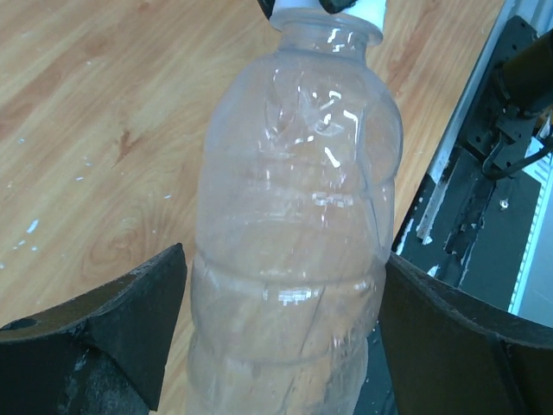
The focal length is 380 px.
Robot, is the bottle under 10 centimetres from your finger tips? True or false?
true
